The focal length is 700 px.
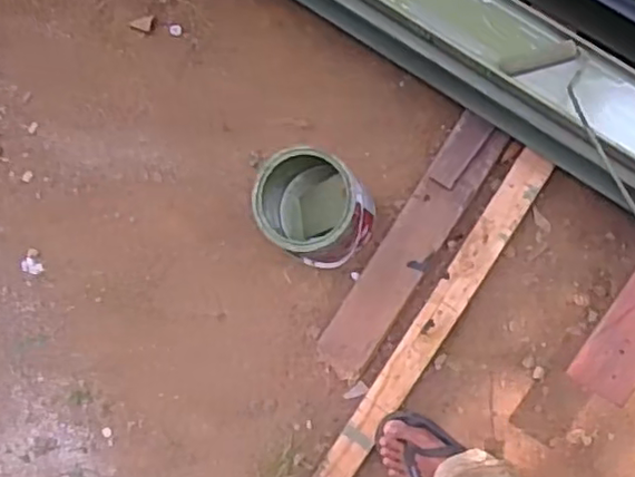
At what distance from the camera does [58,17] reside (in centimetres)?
147.7

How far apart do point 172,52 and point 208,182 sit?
27.7 centimetres

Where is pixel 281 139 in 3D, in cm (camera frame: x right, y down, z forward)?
(-6.7, -18.3, 131.3)

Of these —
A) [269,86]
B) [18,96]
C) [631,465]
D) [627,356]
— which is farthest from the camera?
[18,96]

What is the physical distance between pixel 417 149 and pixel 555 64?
0.345m

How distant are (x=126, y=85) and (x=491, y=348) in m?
0.873

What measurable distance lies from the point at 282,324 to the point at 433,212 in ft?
1.129

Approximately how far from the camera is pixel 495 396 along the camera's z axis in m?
1.204

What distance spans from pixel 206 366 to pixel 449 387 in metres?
0.450

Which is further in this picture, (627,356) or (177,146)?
(177,146)

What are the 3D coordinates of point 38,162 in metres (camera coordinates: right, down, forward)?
(-0.557, -0.152, 1.433)

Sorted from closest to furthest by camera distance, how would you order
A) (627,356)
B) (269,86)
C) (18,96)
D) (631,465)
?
(627,356), (631,465), (269,86), (18,96)

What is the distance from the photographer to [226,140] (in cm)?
132.9

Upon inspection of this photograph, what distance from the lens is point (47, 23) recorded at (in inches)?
58.13

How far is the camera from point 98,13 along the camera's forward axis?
145.1 centimetres

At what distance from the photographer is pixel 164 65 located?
1405mm

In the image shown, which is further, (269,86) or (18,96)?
(18,96)

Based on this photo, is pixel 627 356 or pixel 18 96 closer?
pixel 627 356

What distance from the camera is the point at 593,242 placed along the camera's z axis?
3.914 feet

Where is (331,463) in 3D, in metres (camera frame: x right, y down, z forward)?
(0.024, 0.390, 1.208)

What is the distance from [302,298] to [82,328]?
17.28 inches

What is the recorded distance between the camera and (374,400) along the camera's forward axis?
1198mm

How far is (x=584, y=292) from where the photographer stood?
1.184 m
